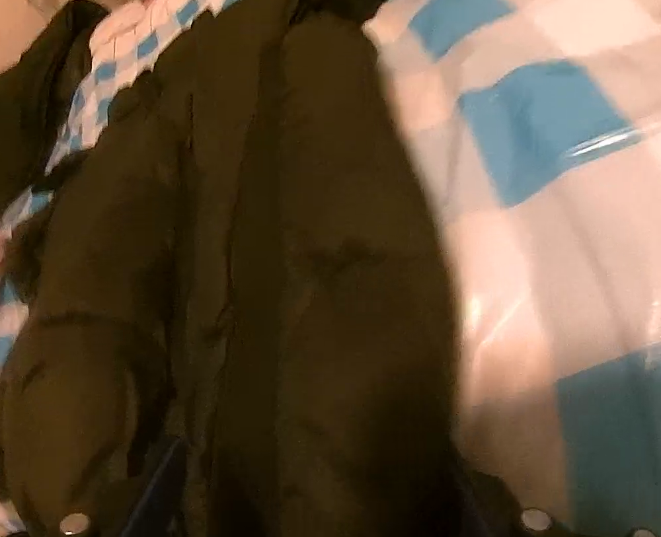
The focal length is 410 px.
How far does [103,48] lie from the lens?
71.3cm

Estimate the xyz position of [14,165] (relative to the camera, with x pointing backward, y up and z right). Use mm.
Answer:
(-728, 281, -724)

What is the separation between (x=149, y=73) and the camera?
0.501 meters

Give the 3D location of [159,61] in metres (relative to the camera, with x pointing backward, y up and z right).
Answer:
(-0.484, 0.300, -0.228)

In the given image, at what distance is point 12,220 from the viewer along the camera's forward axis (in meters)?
0.632

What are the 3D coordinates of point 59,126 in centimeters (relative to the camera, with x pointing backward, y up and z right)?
(-77.1, 36.6, -61.9)

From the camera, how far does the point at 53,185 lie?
1.790 feet

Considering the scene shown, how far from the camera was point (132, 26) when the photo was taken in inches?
28.04

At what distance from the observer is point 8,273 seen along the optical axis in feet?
1.712

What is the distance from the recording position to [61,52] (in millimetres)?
711

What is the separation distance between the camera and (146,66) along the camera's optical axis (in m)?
0.639

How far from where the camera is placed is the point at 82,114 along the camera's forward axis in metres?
0.694
